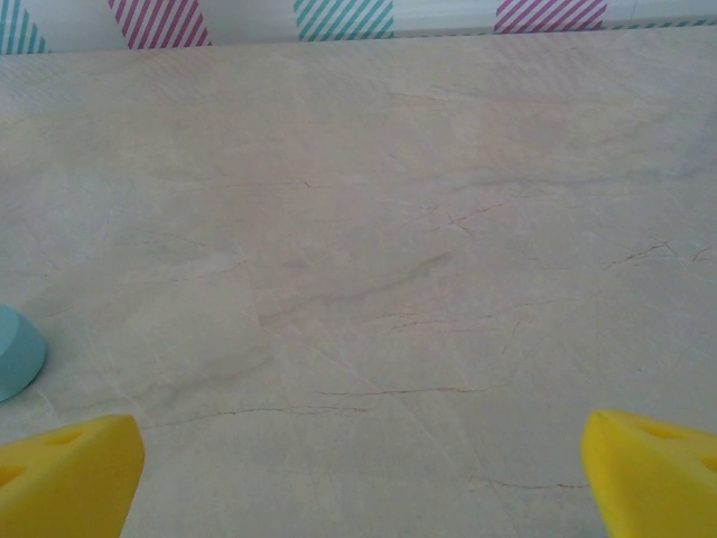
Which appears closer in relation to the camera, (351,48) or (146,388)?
(146,388)

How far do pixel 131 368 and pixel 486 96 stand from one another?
0.273 metres

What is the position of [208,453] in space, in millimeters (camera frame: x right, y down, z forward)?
(-54, 68, 164)

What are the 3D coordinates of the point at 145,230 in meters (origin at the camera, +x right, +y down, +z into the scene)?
(-0.117, -0.023, 0.247)

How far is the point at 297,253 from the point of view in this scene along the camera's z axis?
0.224 metres

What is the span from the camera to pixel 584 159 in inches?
9.86

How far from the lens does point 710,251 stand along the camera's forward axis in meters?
0.201

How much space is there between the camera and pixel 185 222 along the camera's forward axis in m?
0.248

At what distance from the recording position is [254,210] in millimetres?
250

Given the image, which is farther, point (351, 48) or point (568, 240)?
point (351, 48)

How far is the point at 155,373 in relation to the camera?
187 mm

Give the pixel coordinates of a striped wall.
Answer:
(337, 16)

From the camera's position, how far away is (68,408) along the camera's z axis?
7.12 inches

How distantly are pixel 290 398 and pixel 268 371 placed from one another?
1.6 cm

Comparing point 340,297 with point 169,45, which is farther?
point 169,45

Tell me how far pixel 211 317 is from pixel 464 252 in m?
0.124

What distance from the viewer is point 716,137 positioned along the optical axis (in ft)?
0.826

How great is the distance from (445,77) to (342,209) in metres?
0.155
